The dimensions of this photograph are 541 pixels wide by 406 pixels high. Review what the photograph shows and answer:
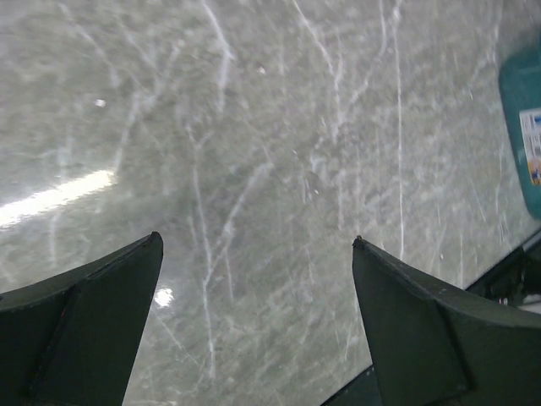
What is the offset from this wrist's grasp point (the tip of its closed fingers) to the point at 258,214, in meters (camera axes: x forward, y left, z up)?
(0.235, 0.007, 0.007)

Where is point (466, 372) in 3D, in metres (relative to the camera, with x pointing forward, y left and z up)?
(0.063, -0.038, -0.032)

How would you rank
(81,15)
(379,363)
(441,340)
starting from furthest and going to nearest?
(81,15) > (379,363) > (441,340)

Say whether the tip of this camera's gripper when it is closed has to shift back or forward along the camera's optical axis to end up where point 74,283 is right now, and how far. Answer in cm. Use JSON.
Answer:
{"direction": "back", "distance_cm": 6.0}

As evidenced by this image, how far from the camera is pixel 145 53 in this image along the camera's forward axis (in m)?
0.333

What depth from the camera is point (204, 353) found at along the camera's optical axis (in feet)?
1.189

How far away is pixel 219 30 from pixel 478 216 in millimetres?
484

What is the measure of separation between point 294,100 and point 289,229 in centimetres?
15.6

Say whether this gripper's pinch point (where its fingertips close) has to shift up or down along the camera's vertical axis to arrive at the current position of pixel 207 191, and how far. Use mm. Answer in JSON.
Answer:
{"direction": "up", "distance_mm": 32}

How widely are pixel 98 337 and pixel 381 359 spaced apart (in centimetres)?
9.1

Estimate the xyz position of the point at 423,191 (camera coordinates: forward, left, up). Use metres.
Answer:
(0.489, -0.230, 0.020)

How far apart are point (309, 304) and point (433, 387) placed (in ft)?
1.144

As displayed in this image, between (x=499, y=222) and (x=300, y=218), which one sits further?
(x=499, y=222)

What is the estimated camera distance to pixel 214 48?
360 mm

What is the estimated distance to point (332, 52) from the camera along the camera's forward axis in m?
0.421

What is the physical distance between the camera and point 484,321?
0.198 feet

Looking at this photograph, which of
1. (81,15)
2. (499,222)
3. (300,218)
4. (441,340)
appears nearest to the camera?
(441,340)

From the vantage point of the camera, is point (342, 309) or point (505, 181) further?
point (505, 181)

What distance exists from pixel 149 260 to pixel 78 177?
22.5cm

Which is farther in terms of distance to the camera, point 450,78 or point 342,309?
point 450,78

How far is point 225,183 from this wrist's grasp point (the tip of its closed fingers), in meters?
0.227

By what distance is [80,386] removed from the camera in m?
0.088

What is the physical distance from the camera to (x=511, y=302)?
56.8cm

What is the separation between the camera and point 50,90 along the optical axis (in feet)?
0.985

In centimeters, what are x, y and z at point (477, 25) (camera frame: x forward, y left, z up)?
(53.0, -33.7, 29.0)

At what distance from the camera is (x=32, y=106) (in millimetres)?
295

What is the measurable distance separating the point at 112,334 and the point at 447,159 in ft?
1.740
